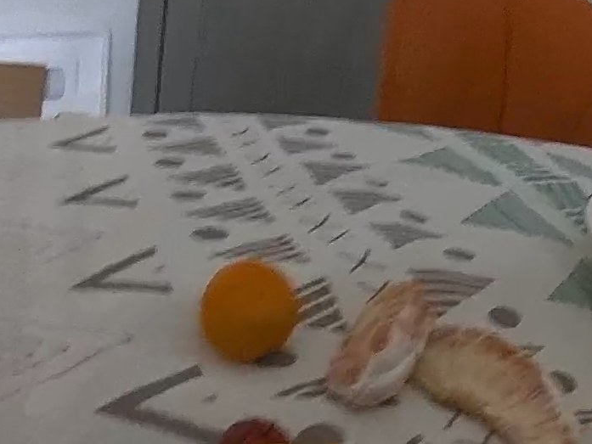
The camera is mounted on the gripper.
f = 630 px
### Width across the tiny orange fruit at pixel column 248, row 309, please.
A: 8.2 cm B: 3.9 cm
B

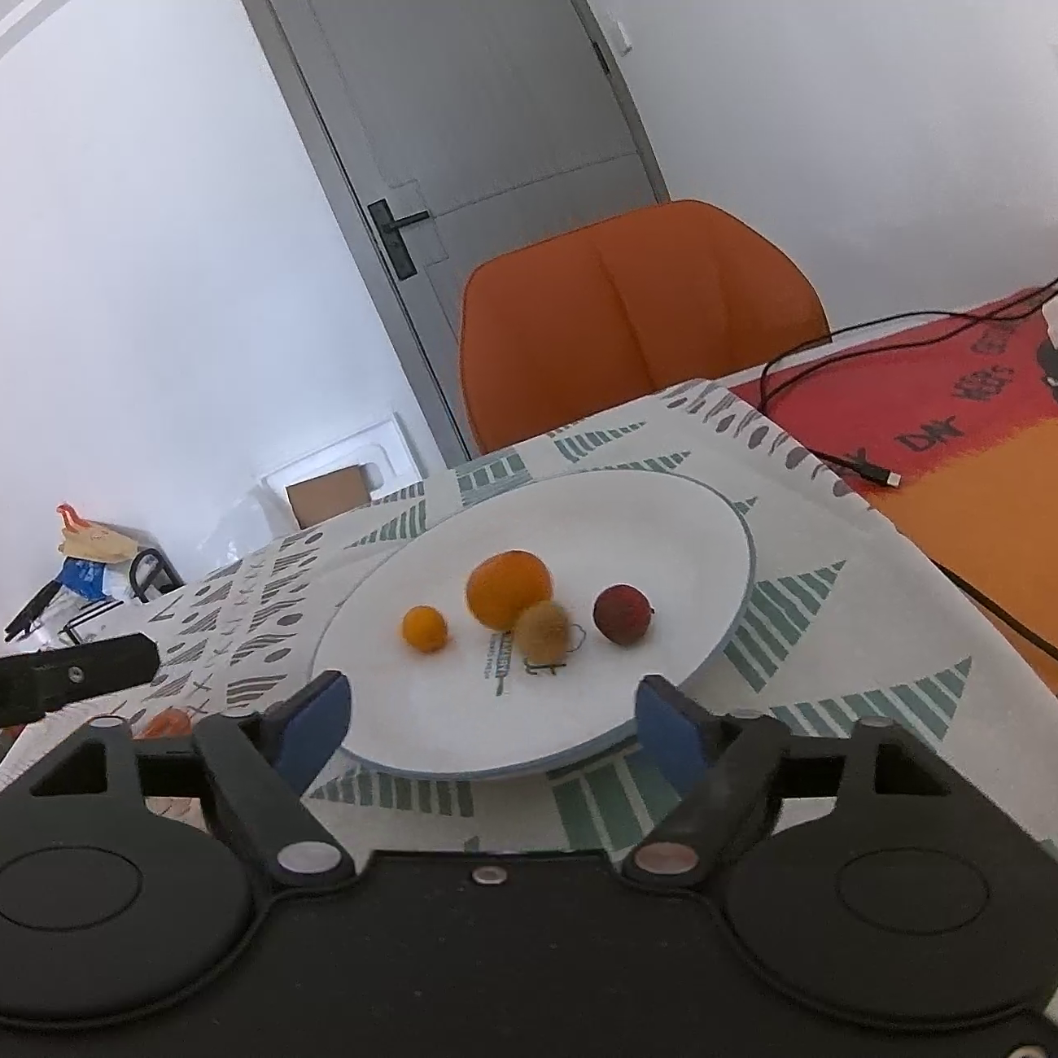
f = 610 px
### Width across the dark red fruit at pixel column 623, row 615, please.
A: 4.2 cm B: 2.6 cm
B

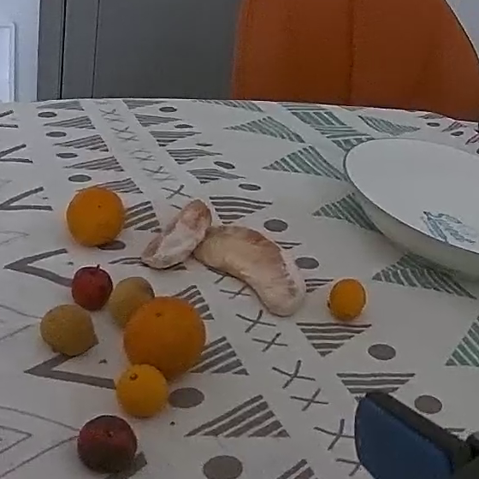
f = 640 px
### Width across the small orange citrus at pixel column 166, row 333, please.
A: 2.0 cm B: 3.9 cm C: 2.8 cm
B

